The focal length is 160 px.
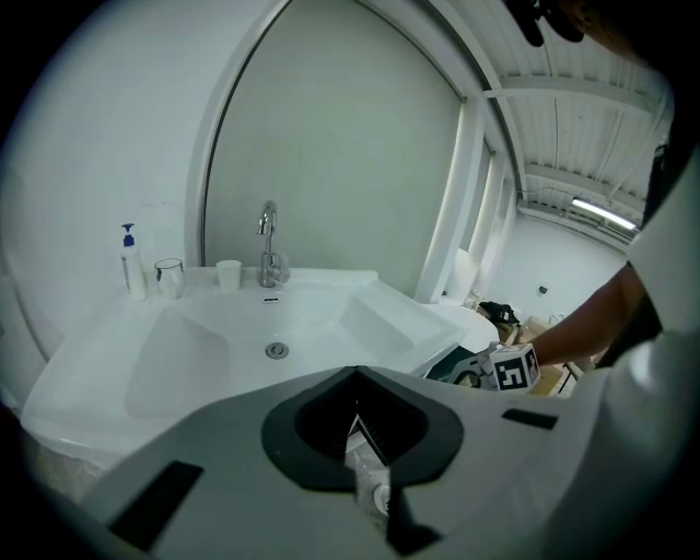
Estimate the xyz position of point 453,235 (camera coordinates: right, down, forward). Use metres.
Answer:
(0.859, -0.397, 1.265)

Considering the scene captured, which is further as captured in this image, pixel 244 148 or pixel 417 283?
pixel 417 283

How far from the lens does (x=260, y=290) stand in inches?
18.85

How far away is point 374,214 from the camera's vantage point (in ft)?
3.049

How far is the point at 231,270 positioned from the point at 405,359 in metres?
0.505

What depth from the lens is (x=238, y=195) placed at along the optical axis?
20.57 inches

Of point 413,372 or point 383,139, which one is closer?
point 413,372

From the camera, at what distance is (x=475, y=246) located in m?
1.913

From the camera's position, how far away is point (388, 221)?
1013 mm

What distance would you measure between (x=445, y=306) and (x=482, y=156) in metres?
1.945

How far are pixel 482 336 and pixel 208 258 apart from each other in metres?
1.678

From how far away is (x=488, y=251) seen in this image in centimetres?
239.2

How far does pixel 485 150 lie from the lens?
142.8 centimetres

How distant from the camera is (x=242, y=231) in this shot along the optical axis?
1.907 ft

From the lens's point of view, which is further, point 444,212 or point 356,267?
point 444,212

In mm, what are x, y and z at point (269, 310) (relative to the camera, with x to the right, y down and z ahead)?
(-260, 88, 480)

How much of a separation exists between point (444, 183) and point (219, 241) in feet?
5.359

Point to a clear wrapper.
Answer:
[372,481]
